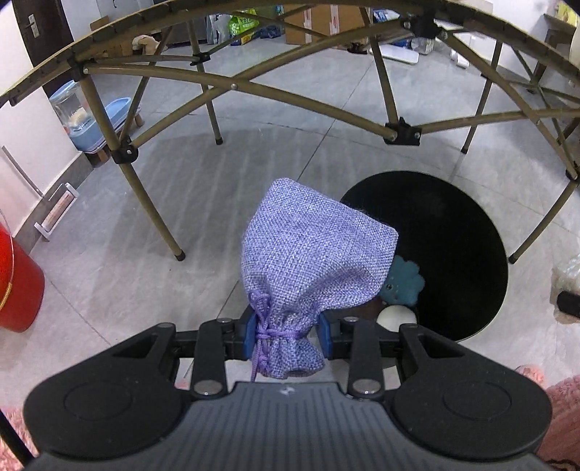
In this picture, how far from the camera is pixel <94, 235> (mm)? Digits only.
Answer: 657
Next: pixel <106, 380> or pixel <122, 298>, which is closer to the camera?
Answer: pixel <106, 380>
How far off is pixel <168, 313> from whoever took this picture (mm)? Digits only.
Answer: 524
Which is nearest the camera out of pixel <383, 259> and pixel <67, 153>?
Answer: pixel <383, 259>
Guess how far pixel <489, 182> is from the lens. Report lengths in mm. Digits only.
Answer: 681
